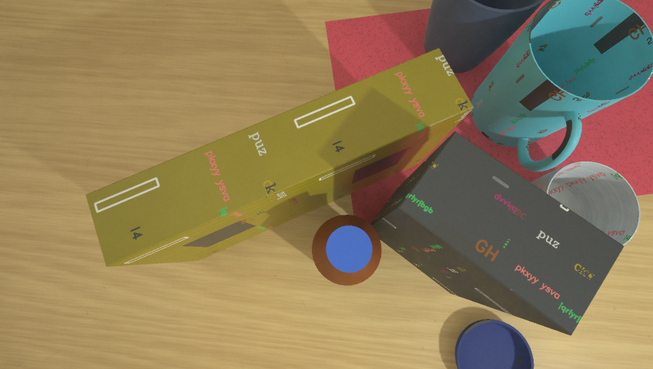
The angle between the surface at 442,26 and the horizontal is 85°.
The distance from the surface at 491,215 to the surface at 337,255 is 9.3 cm.
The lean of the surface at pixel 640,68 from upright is 2°.
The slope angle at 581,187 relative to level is 84°.
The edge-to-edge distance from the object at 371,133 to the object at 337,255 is 2.4 cm.
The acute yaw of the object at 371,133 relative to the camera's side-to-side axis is 24°.
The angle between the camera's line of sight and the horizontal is 78°.
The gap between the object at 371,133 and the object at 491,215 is 1.5 cm.
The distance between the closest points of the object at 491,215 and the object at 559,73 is 7.5 cm.
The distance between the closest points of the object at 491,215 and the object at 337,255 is 0.6 cm.
